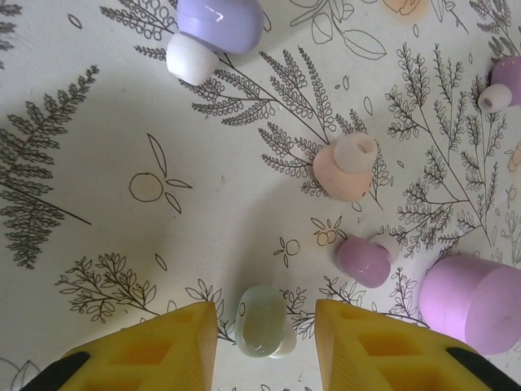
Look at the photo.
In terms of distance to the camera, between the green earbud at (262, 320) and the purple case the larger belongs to the purple case.
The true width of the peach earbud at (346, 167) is 2 cm.
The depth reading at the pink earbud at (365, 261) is 11 cm.
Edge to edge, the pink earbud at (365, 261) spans 2 cm.
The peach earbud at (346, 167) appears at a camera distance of 10 cm.
